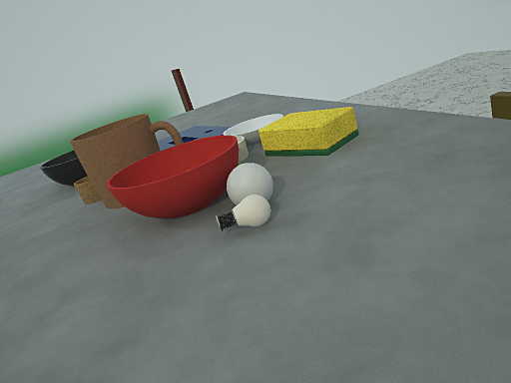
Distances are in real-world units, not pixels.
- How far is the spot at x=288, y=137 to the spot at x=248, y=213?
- 17.2cm
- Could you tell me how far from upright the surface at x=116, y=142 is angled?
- 2 deg
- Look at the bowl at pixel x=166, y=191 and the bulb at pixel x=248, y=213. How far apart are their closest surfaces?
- 4.3cm
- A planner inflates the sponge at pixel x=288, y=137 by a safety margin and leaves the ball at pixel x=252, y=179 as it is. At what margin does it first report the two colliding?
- 9.4cm
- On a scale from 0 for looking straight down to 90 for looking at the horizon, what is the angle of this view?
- 70 deg
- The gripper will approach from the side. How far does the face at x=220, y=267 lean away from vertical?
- 90 deg
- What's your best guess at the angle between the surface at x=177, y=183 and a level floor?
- 82 deg
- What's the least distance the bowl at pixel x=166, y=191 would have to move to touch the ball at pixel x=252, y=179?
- 1.0cm
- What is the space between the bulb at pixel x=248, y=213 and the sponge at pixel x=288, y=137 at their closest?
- 13.0cm
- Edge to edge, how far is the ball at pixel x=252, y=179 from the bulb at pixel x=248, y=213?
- 0.6cm
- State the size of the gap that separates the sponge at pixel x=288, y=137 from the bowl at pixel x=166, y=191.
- 6.0cm
